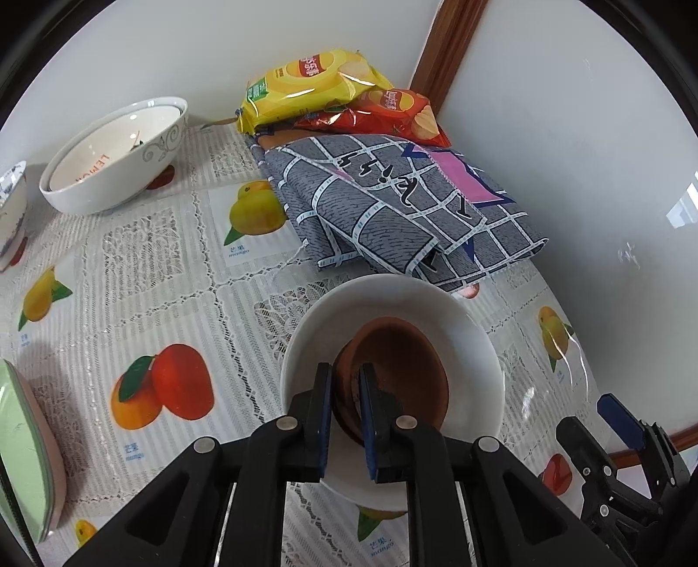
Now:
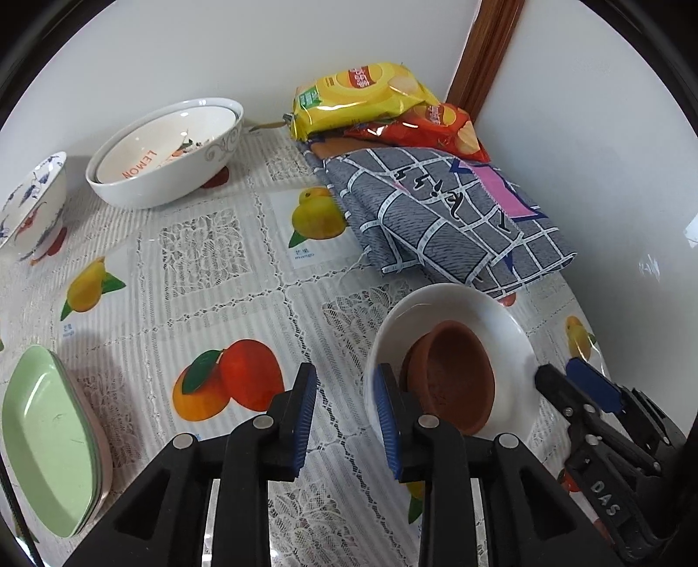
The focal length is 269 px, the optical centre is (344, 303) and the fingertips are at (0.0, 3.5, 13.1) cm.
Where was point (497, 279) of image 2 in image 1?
[455, 269]
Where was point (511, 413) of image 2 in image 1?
[469, 415]
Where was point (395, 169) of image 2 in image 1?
[340, 155]
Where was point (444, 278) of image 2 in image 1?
[383, 269]
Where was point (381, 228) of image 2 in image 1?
[318, 219]
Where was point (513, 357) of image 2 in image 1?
[468, 354]
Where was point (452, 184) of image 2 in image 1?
[404, 169]
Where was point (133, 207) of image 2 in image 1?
[83, 213]
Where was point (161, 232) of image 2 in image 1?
[104, 237]
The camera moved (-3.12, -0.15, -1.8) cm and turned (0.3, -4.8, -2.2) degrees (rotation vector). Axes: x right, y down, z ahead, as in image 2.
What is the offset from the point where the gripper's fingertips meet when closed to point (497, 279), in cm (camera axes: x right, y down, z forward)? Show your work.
Match in image 1: (455, 269)
Lens distortion: too large to triangulate
Depth by eye ≈ 22.6 cm
Right of the camera ≈ 14.5 cm
Down from the camera ≈ -2.3 cm
From the fingertips = (right, down, depth) − fingertips = (14.5, -2.3, 22.6) − (0.0, 3.5, 13.1) = (14.5, -5.8, 9.5) cm
Would the fingertips close on that exact spot? no
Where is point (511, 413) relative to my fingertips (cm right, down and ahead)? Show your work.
Match in image 1: (469, 415)
Lens distortion: too large to triangulate
Depth by eye ≈ 14.4 cm
Right of the camera ≈ 11.1 cm
Down from the camera ≈ 7.3 cm
From the fingertips = (right, down, depth) − fingertips = (11.1, 7.3, 14.4) − (0.0, 3.5, 13.1) = (11.1, 3.8, 1.3) cm
Would the fingertips close on that exact spot? no
